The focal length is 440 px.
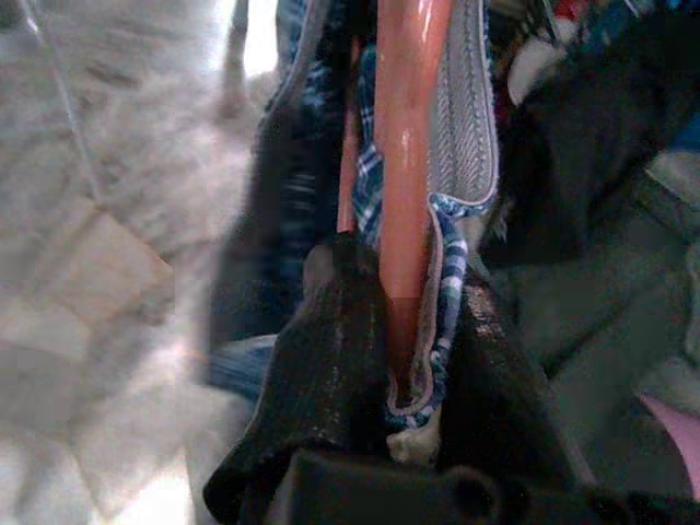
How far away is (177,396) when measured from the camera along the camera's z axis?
0.81 metres

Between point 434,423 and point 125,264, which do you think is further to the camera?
point 125,264

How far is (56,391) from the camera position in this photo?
775 millimetres

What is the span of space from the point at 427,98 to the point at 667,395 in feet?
2.04

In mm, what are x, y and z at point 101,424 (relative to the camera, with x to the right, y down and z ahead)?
(-419, 284, 754)

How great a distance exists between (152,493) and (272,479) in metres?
0.78

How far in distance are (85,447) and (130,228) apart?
488 millimetres

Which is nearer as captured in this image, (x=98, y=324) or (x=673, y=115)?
(x=673, y=115)

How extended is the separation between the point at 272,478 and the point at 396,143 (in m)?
0.05

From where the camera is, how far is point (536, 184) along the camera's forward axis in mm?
478

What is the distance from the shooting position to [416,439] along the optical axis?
6.1 cm

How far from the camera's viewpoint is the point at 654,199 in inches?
25.67

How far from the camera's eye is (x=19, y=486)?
67.9cm

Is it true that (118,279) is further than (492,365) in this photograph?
Yes

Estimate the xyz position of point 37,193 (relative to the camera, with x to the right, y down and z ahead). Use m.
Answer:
(-0.718, -0.152, 1.028)

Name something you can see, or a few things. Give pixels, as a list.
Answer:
- salmon-pink hanger (407, 164)

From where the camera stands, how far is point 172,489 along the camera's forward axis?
71.6 centimetres

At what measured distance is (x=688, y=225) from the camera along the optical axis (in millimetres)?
596
